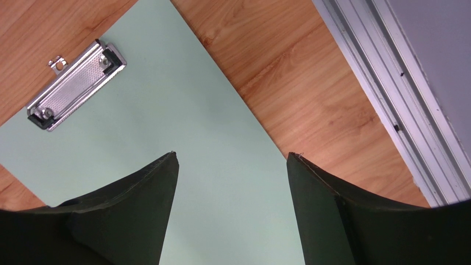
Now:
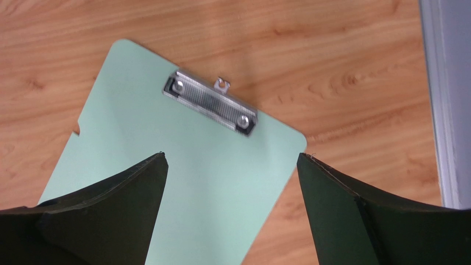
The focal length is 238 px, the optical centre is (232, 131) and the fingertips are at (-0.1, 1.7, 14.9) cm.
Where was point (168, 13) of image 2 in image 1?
out of view
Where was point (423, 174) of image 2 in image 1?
[355, 119]
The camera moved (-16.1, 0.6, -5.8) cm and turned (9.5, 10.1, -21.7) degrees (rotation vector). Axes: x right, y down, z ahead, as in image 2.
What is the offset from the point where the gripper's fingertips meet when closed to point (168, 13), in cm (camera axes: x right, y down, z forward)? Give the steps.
In image 1: out of view, so can't triangulate
Estimated depth ≈ 23.0 cm
Right of the camera ≈ -6.3 cm
Down from the camera ≈ -11.6 cm
Offset = (right, down, depth) - fingertips = (-6.3, -11.6, 23.0) - (-0.1, 1.7, 14.9) = (-6.2, -13.3, 8.1) cm
If I closed now, would that point be between the fingertips? no
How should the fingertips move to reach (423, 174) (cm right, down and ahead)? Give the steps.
In image 1: (355, 119)
Lens distortion: small
Without the rotation = (355, 119) rotated by (-9.5, -10.1, 21.7) degrees = (297, 194)
Parallax in x = 297 - 423 = -126 px
Pixels from centre = 297 - 232 = 65 px
Depth = (focal length × move right - pixels from centre × move ahead) / parallax = (238 × (-16.1) - 65 × (-5.8)) / (-126) = (-3831.8 - (-377)) / (-126) = -3454.8 / (-126) = 27.4 cm
Right of the camera ≈ 22.3 cm
Down from the camera ≈ 5.0 cm
Offset = (right, down, depth) - fingertips = (22.3, 5.0, 27.4) - (-0.1, 1.7, 14.9) = (22.4, 3.3, 12.5) cm
If I closed now, would that point be between the fingertips? no
